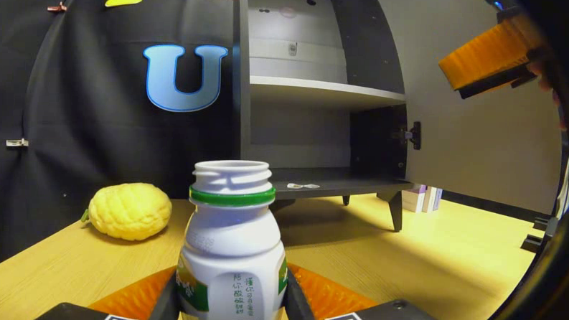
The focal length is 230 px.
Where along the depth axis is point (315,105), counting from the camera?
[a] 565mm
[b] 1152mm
a
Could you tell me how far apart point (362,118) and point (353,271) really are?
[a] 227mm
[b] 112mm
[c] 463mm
c
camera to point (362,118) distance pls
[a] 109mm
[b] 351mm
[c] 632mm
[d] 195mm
c
